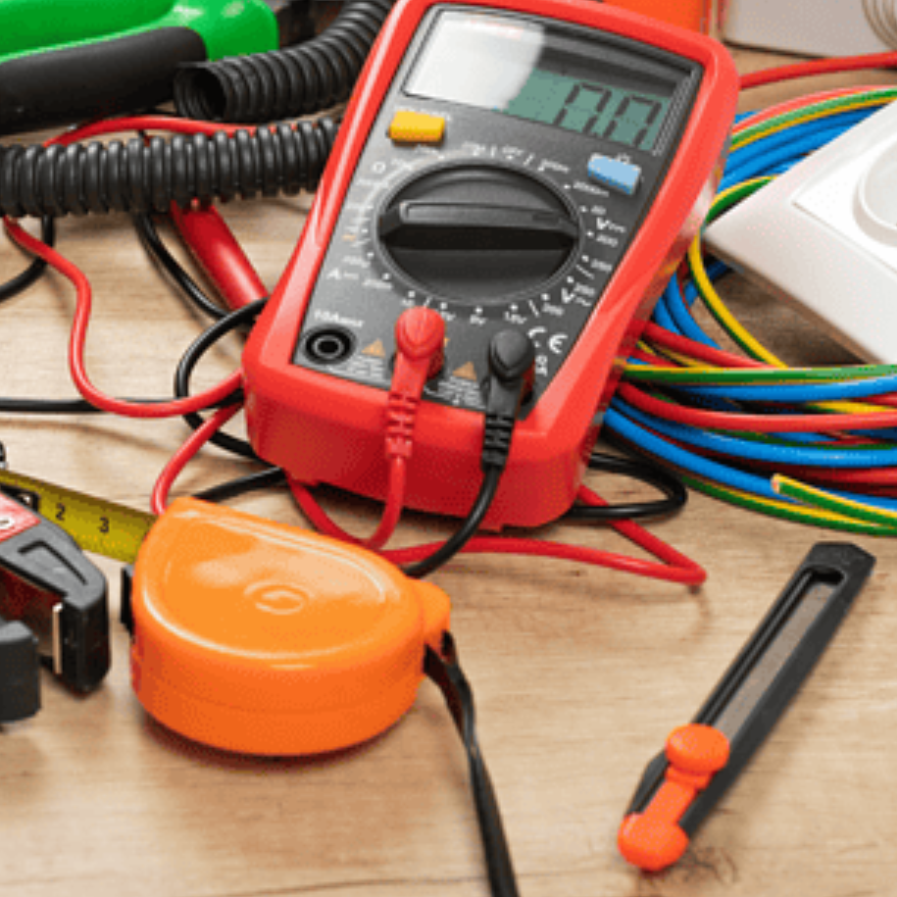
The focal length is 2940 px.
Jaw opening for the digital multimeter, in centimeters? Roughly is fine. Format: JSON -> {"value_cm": 8}
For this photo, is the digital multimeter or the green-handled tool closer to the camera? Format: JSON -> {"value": "digital multimeter"}
